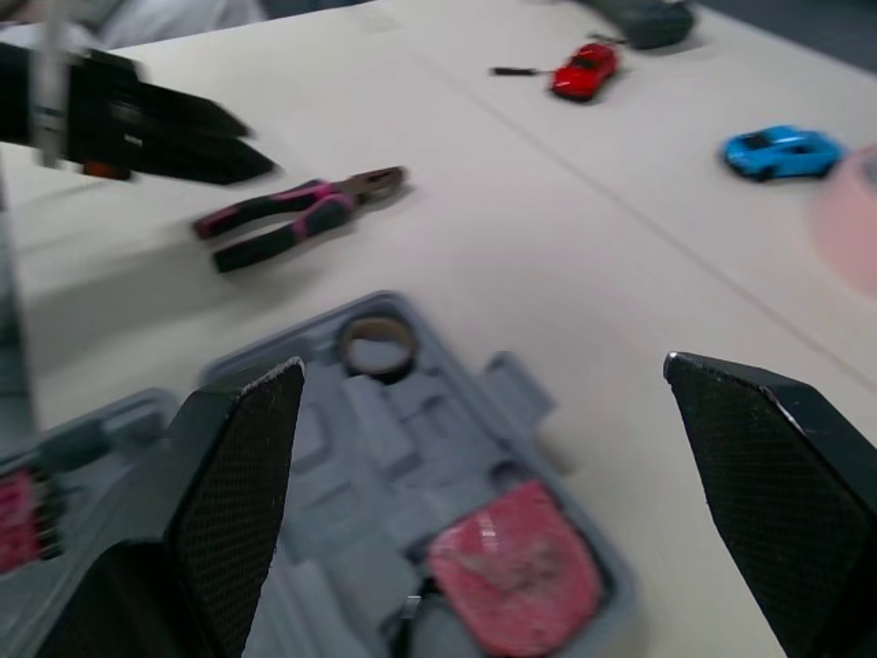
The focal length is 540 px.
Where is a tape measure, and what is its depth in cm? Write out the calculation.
Location: (514, 576)
Opposite edges: (460, 617), (580, 535)
Size in the image = sqrt((580 - 460)^2 + (617 - 535)^2) = 145 px
Real size ≈ 5.7 cm
Depth = focal length * real size / size in the image = 540 * 5.7 / 145 = 21.2 cm
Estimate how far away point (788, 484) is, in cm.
6.8
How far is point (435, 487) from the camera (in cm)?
24.0
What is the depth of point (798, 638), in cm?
6.7
